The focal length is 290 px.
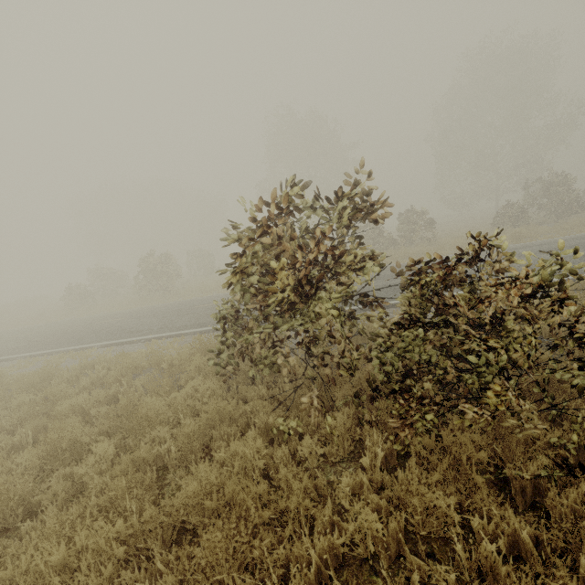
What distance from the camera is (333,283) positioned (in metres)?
3.70

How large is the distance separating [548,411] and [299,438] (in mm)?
3144

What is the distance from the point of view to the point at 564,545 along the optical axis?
224cm

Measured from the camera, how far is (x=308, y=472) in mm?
3441

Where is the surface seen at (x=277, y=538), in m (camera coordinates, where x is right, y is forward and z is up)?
(-0.14, 2.81, -2.36)

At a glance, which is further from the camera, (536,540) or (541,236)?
(541,236)

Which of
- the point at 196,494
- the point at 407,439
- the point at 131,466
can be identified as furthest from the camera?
the point at 131,466

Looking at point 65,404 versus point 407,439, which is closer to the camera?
point 407,439

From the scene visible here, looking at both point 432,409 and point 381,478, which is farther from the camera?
point 381,478

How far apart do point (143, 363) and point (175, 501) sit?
18.2 feet

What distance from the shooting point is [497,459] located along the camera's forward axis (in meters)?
3.10

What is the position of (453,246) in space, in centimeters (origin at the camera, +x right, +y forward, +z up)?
(1035, 1877, 296)

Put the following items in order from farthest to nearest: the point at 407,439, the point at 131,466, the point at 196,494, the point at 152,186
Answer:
the point at 152,186
the point at 131,466
the point at 407,439
the point at 196,494

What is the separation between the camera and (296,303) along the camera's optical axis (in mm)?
3805

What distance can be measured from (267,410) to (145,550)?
2131mm

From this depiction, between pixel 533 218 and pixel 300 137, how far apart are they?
25.7 m

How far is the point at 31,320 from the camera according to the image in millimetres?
24172

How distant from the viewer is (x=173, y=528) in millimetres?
3041

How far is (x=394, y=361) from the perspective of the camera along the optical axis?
3.23 metres

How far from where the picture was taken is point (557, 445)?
9.75 ft

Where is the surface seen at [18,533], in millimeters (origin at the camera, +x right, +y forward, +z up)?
(-3462, 3699, -3046)
